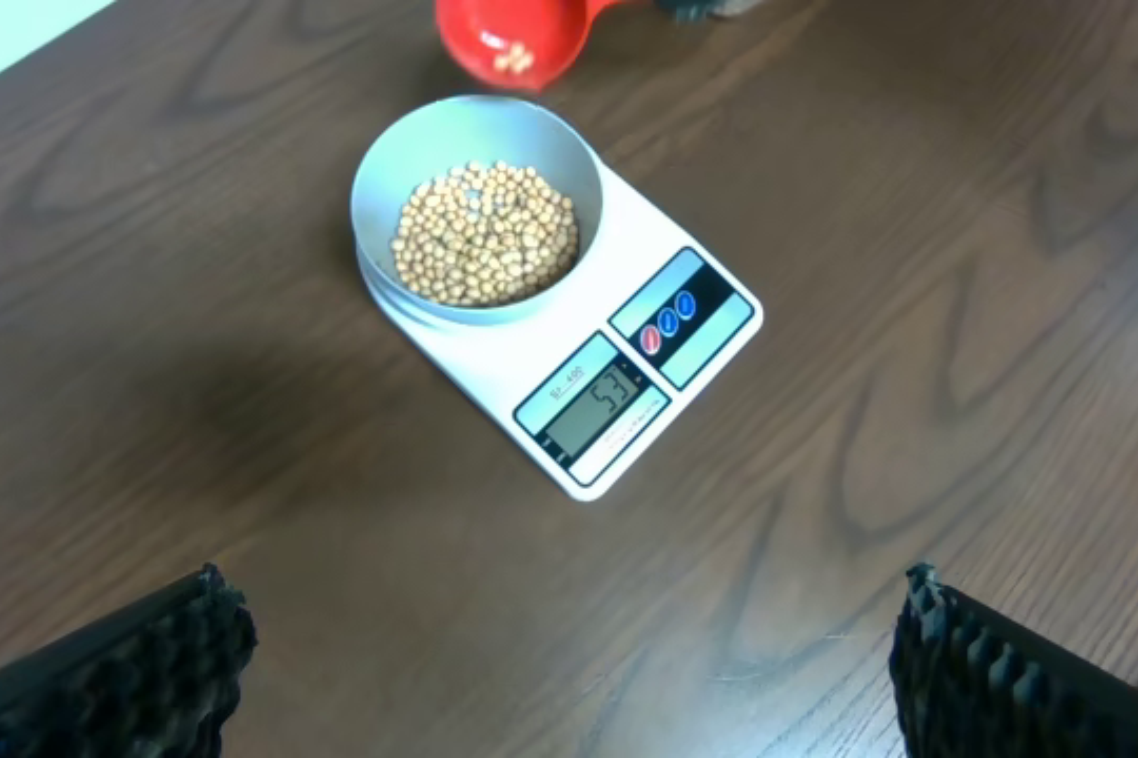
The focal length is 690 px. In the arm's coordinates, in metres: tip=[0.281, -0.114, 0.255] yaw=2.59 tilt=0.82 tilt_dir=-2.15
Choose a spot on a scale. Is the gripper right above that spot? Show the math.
Scale: pixel (586, 361)
Where the gripper would land: (560, 633)
Offset right in the image ≈ 0.012 m
Offset up in the image ≈ 0.137 m
Image right, in the arm's axes = (cos(yaw), sin(yaw)) = (cos(2.59), sin(2.59)) = (-0.852, 0.524)
Image up, in the arm's axes = (-sin(yaw), cos(yaw)) = (-0.524, -0.852)
Move = offset right · image right + offset up · image up = 0.012 · (-0.852, 0.524) + 0.137 · (-0.524, -0.852) = (-0.082, -0.110) m
Goal = tip + move = (0.281, -0.114) + (-0.082, -0.110) = (0.199, -0.224) m
Length of the move = √((-0.082)² + (-0.110)²) = 0.137 m
Lined up (within 0.02 m)? 0.137 ≥ 0.02, so no
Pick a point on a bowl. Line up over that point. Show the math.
Bowl: pixel (479, 127)
Where the gripper would land: (560, 633)
Offset right in the image ≈ -0.047 m
Offset up in the image ≈ 0.250 m
Image right, in the arm's axes = (cos(yaw), sin(yaw)) = (cos(2.59), sin(2.59)) = (-0.852, 0.524)
Image up, in the arm's axes = (-sin(yaw), cos(yaw)) = (-0.524, -0.852)
Move = offset right · image right + offset up · image up = -0.047 · (-0.852, 0.524) + 0.250 · (-0.524, -0.852) = (-0.091, -0.238) m
Goal = tip + move = (0.281, -0.114) + (-0.091, -0.238) = (0.190, -0.352) m
Length of the move = √((-0.091)² + (-0.238)²) = 0.255 m
Lined up before moving (within 0.02 m)? 0.255 ≥ 0.02, so no
